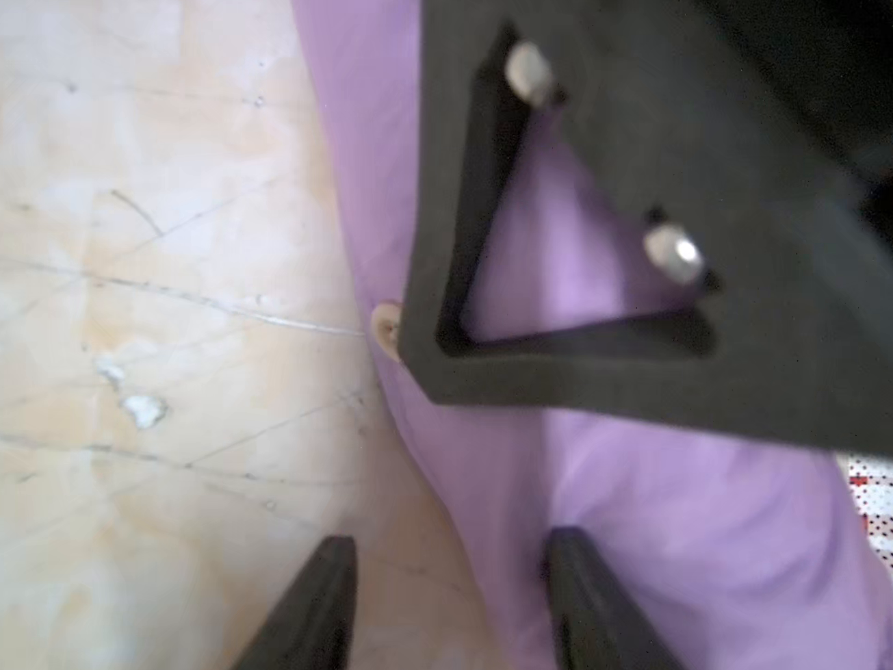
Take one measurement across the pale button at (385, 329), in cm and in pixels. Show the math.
Physical size ≈ 1.2 cm
Edge pixels: (385, 353), (386, 301)
Size in pixels = √((386 − 385)² + (353 − 301)²) = 52 px
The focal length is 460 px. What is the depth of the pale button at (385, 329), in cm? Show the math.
Distance = focal length × physical size ÷ size in pixels = 460 × 1.2 ÷ 52 = 10.6 cm
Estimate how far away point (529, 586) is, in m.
0.10
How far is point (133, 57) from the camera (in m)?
0.09
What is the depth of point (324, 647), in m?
0.08
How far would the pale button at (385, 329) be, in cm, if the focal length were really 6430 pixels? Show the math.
Distance = focal length × physical size ÷ size in pixels = 6430 × 1.2 ÷ 52 = 148.4 cm
